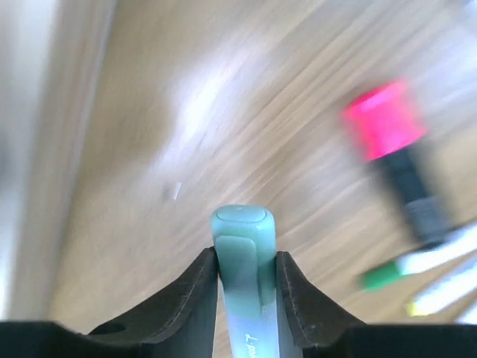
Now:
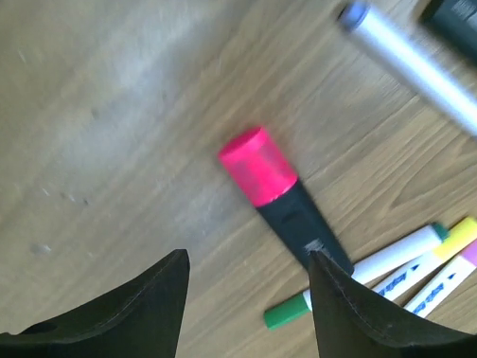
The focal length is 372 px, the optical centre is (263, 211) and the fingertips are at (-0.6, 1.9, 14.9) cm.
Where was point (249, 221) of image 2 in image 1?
[360, 179]
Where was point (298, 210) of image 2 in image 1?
[412, 167]
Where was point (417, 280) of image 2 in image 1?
out of view
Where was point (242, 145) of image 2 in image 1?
[375, 95]
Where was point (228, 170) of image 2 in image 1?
[355, 121]
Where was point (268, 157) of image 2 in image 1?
[395, 110]
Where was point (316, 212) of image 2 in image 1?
[428, 171]
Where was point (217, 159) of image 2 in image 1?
[345, 112]
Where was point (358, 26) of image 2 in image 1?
[471, 1]
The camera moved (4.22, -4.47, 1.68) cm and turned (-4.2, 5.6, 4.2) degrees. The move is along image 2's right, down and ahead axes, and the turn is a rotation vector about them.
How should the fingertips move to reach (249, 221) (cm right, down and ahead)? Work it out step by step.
Match in image 1: (360, 179)
Lens distortion: small
Without the rotation = (360, 179) rotated by (4.2, -5.6, -4.2) degrees = (319, 147)
Parallax in y = 147 - 221 = -74 px
Pixels from centre = 147 - 211 = -64 px
Depth = (focal length × move down - pixels from centre × move ahead) / parallax = (372 × (-4.47) - (-64) × 1.68) / (-74) = (-1662.84 - (-107.52)) / (-74) = -1555.32 / (-74) = 21.0 cm
Right of the camera = (x - centre x) × depth / focal length = (249 - 263) × 21.0 / 372 = -0.8 cm
Down from the camera = (y - centre y) × depth / focal length = (221 - 211) × 21.0 / 372 = 0.6 cm
From the fingertips = (right, down, depth) - fingertips = (-0.8, 0.6, 21.0) - (-0.6, 1.9, 14.9) = (-0.2, -1.3, 6.1) cm
Would closing now pinch that exact spot? no
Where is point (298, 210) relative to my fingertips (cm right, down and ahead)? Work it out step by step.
Match in image 1: (412, 167)
Lens distortion: small
Without the rotation = (412, 167) rotated by (4.2, -5.6, -4.2) degrees = (368, 132)
Parallax in y = 132 - 210 = -78 px
Pixels from centre = 132 - 211 = -79 px
Depth = (focal length × move down - pixels from centre × move ahead) / parallax = (372 × (-4.47) - (-79) × 1.68) / (-78) = (-1662.84 - (-132.72)) / (-78) = -1530.12 / (-78) = 19.6 cm
Right of the camera = (x - centre x) × depth / focal length = (298 - 263) × 19.6 / 372 = 1.8 cm
Down from the camera = (y - centre y) × depth / focal length = (210 - 211) × 19.6 / 372 = -0.1 cm
From the fingertips = (right, down, depth) - fingertips = (1.8, -0.1, 19.6) - (-0.6, 1.9, 14.9) = (2.4, -2.0, 4.7) cm
Would closing now pinch that exact spot? no
